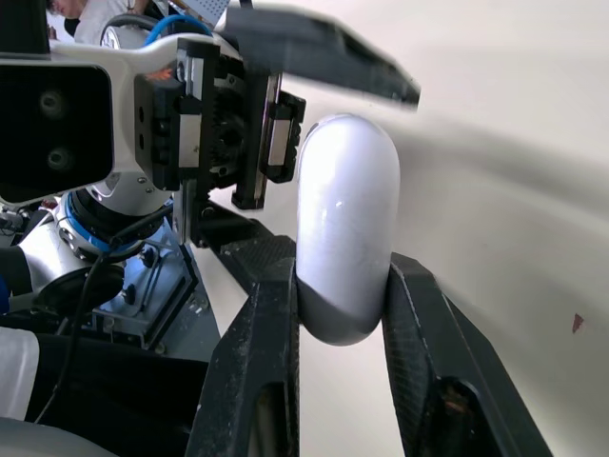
Give the depth of pixel (317, 208) relative to the camera. In cm, please. Digits only. 7.5
How far away from the viewer does pixel (309, 254) sit? In cm, please. Digits only. 7.7
Is pixel (220, 55) set back farther from the camera than pixel (293, 18)? Yes
Pixel (203, 159) or pixel (230, 357), which one's closer? pixel (230, 357)
What's the distance from my viewpoint to pixel (375, 238)? In cm, please. Digits only. 7.5
Let me check the distance from pixel (220, 55) to pixel (375, 238). In cm, please. Digits only. 9.0
